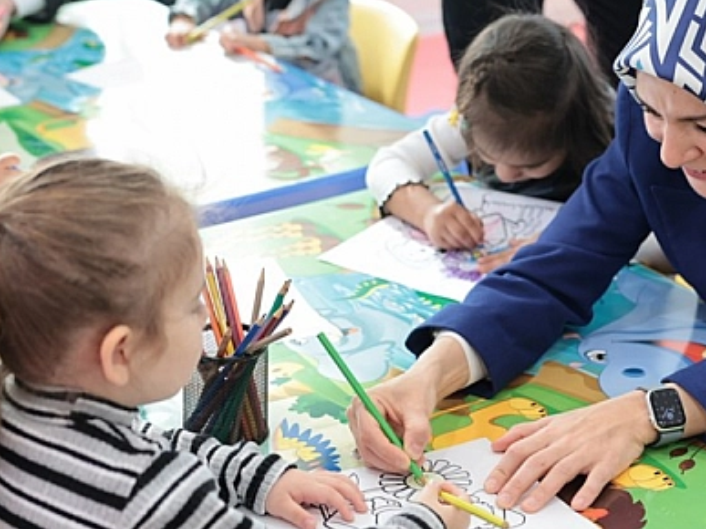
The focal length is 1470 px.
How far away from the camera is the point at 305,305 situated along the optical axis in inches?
71.9

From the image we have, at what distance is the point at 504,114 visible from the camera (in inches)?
81.5

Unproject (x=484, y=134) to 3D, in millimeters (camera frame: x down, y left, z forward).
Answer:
(-187, -188, 2094)

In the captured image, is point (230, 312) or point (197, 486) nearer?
point (197, 486)

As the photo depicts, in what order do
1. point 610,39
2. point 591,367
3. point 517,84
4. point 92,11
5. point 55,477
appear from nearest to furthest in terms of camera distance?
point 55,477
point 591,367
point 517,84
point 610,39
point 92,11

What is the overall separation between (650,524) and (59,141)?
1.36 meters

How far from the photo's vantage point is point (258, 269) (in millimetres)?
1928

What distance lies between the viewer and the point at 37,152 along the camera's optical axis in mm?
2350

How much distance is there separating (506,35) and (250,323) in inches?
31.8

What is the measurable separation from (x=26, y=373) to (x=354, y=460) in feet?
1.40

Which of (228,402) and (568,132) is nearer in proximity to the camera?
(228,402)

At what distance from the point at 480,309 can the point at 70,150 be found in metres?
0.91

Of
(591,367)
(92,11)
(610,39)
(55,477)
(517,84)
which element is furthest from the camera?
(92,11)

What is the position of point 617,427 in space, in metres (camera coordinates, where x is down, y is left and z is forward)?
(0.16, -0.27, 1.47)

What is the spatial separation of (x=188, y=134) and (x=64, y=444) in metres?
1.31

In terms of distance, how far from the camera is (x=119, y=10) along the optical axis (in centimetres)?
308

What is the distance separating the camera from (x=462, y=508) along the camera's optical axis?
4.32 feet

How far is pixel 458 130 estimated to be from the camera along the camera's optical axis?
2.26 m

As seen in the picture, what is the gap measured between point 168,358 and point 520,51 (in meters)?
1.04

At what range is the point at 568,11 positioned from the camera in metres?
5.45

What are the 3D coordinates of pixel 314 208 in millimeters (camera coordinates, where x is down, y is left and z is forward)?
(-81, 55, 2141)

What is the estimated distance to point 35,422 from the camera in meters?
1.16

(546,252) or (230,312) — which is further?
(546,252)
